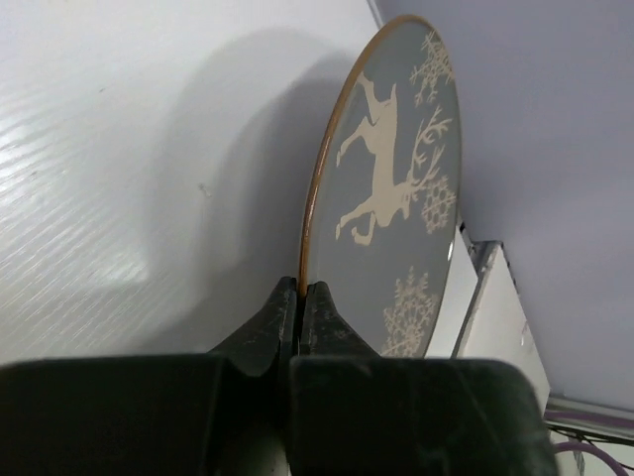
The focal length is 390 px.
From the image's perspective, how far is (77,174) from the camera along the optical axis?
119mm

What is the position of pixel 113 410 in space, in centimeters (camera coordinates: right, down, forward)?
(-1.7, 1.4, 3.2)

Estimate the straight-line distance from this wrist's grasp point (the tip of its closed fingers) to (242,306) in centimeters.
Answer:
3.1

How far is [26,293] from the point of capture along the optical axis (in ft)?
0.35

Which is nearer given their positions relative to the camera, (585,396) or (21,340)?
(21,340)

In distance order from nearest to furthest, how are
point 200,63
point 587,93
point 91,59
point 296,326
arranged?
point 296,326 → point 91,59 → point 200,63 → point 587,93

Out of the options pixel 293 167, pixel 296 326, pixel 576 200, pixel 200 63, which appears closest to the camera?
pixel 296 326

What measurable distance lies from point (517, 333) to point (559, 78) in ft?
0.90

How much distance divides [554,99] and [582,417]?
0.43 m

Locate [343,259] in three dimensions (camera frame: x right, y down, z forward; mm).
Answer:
(11, 7, 179)

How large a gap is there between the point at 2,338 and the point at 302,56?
0.569 feet

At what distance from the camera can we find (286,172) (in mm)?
186

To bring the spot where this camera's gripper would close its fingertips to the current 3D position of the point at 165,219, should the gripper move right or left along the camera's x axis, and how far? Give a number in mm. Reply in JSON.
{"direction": "left", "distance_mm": 50}

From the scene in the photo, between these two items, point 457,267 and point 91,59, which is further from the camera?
point 457,267

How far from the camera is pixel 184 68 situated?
0.15 m

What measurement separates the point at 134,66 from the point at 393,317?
0.18m

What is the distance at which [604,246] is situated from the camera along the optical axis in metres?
0.36

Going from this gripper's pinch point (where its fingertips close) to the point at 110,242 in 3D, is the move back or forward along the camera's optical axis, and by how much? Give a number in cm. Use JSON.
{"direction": "back", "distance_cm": 2.4}

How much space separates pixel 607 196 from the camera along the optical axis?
1.076 feet

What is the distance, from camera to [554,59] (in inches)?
11.10

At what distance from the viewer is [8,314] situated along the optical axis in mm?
105

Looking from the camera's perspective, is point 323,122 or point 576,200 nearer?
point 323,122

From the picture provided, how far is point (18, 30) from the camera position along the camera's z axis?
0.11m

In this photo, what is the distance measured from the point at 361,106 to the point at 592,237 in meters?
0.31

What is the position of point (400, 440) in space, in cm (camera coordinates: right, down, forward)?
(0.6, 1.5, 3.0)

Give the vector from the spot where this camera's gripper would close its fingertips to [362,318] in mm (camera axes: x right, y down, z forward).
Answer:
(28, 23, 56)
